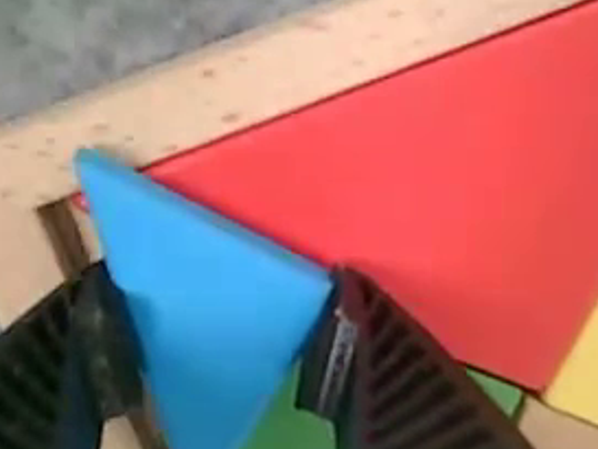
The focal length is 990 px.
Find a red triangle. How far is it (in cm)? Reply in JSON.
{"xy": [487, 180], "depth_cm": 13.5}
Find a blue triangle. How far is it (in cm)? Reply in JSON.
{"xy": [224, 303], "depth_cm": 12.5}
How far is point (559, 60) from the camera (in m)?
0.133
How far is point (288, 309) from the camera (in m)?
0.125
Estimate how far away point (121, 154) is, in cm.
12.8
